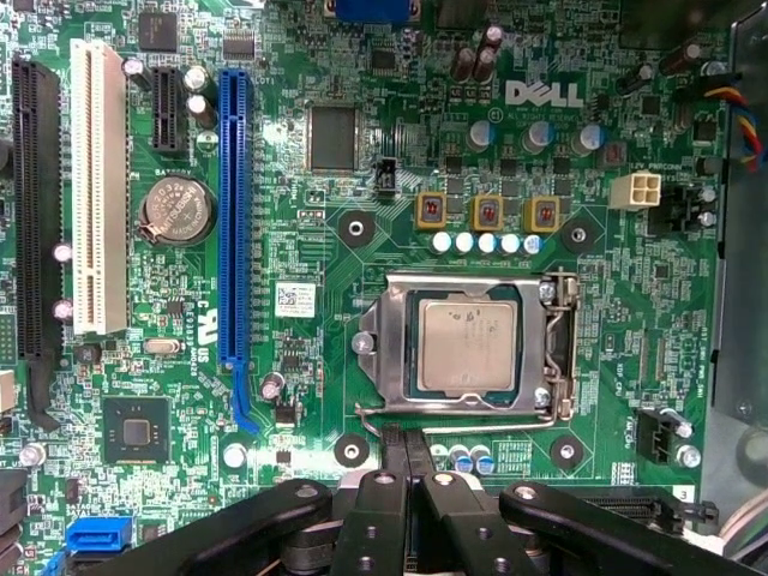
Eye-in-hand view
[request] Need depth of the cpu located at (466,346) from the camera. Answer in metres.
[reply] Roughly 0.156 metres from the viewpoint.
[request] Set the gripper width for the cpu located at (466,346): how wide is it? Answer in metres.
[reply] The cpu located at (466,346): about 0.032 metres.
